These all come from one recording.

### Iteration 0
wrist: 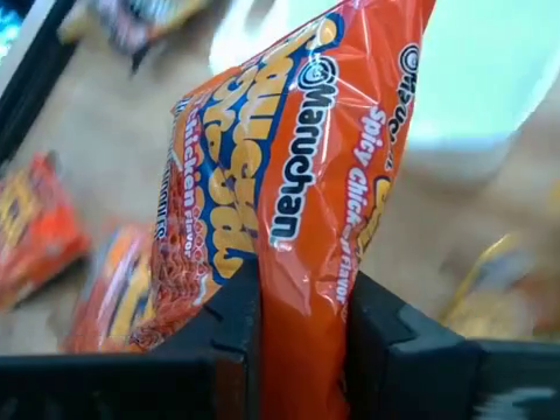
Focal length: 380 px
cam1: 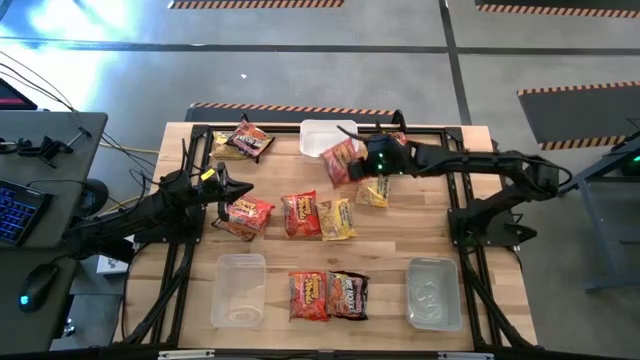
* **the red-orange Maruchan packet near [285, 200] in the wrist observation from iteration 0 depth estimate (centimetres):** 8
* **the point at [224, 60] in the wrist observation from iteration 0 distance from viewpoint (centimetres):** 37

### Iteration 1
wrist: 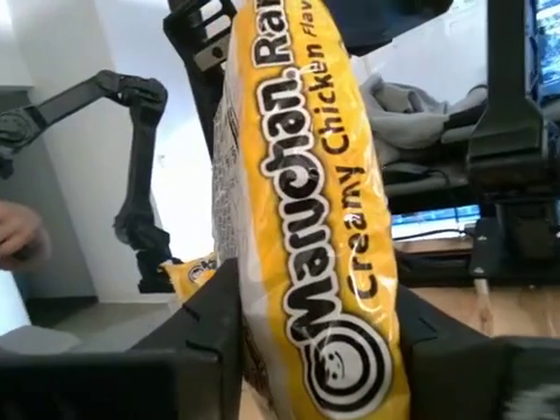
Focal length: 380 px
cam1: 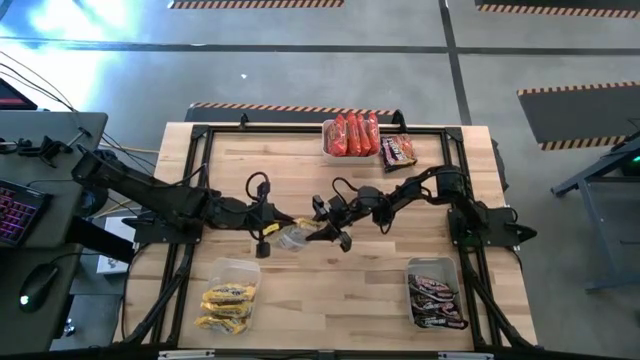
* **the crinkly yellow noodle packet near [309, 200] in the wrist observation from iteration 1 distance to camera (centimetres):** 8
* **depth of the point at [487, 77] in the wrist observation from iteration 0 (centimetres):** 26
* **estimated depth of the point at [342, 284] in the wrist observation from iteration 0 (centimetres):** 8
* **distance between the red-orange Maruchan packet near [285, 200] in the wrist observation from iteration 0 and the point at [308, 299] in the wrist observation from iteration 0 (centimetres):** 2
